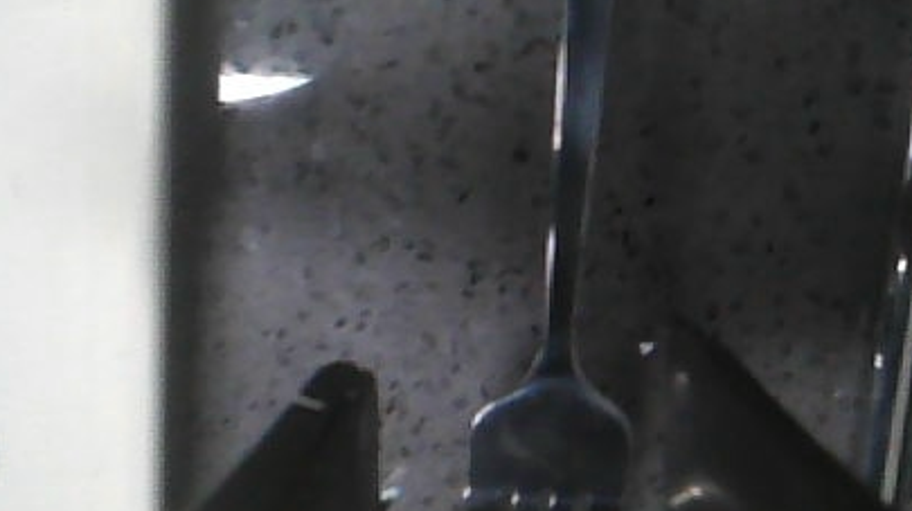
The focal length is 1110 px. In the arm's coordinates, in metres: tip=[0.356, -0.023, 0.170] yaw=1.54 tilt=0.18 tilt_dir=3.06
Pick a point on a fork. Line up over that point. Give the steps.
Fork: at (550, 442)
Where the gripper would land: (526, 279)
Error right in the image ≈ 0.003 m
Error up in the image ≈ -0.025 m
Image right, in the arm's axes = (cos(yaw), sin(yaw)) = (cos(1.54), sin(1.54)) = (0.031, 1.000)
Image up, in the arm's axes = (-sin(yaw), cos(yaw)) = (-1.000, 0.031)
Move = error right · image right + error up · image up = 0.003 · (0.031, 1.000) + (-0.025) · (-1.000, 0.031) = (0.025, 0.002) m
New position = tip + move = (0.356, -0.023) + (0.025, 0.002) = (0.381, -0.021) m
Distance to move = √(0.025² + 0.002²) = 0.025 m
Lined up before moving (within 0.02 m)? 0.025 ≥ 0.02, so no
